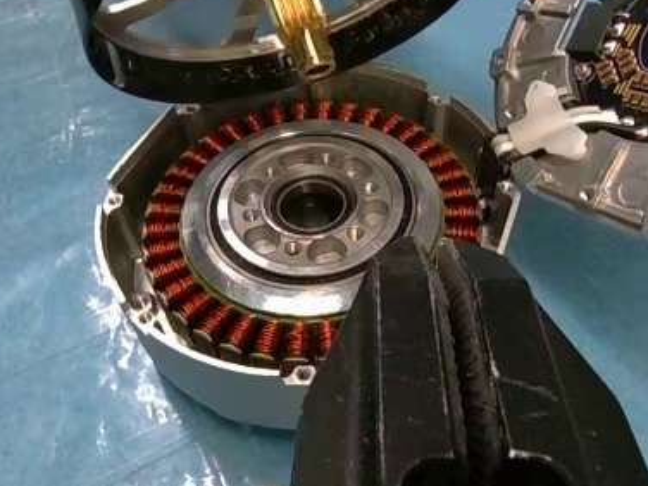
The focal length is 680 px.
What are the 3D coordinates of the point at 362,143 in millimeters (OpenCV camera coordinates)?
(10, -25, 171)

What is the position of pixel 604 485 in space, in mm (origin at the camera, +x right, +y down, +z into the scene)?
(25, 21, 60)

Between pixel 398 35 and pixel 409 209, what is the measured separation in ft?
0.152

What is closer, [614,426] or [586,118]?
[614,426]

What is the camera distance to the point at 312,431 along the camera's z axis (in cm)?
6.8

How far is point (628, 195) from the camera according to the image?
0.134m

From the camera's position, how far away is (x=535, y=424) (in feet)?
0.209

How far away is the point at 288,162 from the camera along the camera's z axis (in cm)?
16.7

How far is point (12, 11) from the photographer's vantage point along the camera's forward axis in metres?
0.278

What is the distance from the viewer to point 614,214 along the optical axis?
134mm

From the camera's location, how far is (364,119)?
7.03 inches

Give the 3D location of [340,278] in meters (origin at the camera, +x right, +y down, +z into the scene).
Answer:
(0.004, 0.007, 0.146)

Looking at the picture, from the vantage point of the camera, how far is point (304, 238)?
5.99 inches

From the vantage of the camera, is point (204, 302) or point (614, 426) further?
point (204, 302)

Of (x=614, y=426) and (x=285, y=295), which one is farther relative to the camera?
(x=285, y=295)

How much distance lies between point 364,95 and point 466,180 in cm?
4.0

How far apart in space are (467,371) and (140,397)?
117 millimetres

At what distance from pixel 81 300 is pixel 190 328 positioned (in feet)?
0.194

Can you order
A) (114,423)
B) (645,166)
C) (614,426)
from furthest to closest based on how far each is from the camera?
(114,423) > (645,166) > (614,426)

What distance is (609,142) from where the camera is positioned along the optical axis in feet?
0.463

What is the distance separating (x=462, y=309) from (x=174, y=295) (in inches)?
3.22

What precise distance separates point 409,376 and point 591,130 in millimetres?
102

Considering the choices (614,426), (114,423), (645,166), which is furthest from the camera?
(114,423)
